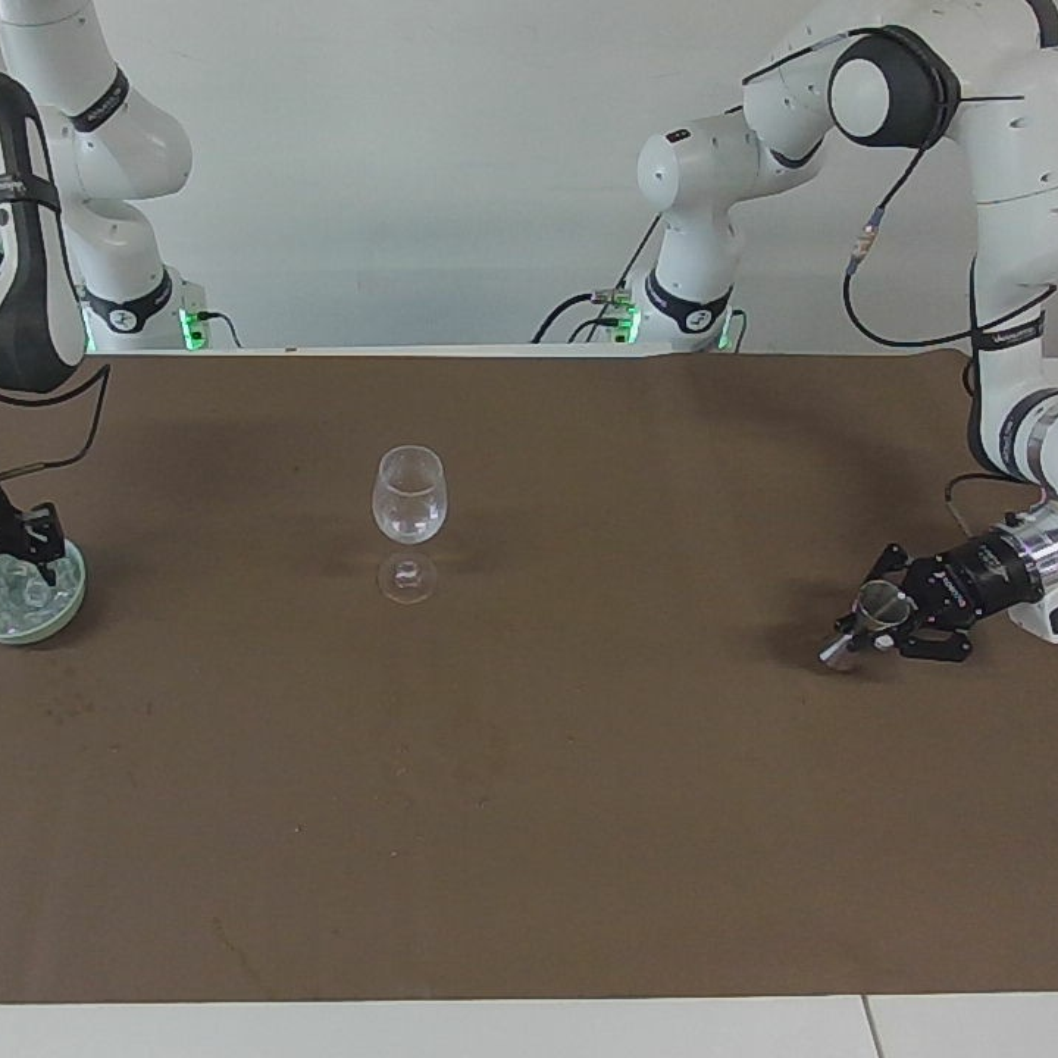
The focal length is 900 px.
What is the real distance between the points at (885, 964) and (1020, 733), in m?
0.31
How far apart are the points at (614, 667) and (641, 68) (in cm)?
113.0
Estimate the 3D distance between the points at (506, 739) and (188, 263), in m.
1.32
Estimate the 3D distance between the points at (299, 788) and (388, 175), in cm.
123.4
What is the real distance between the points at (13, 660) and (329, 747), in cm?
35.4
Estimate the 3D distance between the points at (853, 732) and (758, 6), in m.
1.21
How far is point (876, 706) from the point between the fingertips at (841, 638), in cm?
9.4
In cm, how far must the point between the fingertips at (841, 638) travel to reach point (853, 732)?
10.0
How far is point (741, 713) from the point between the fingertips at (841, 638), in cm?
12.6
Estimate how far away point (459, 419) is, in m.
1.18
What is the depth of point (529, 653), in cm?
98.5
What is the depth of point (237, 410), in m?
1.18
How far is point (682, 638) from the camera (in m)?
1.00
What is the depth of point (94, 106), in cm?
102.8
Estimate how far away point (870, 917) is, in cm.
82.7
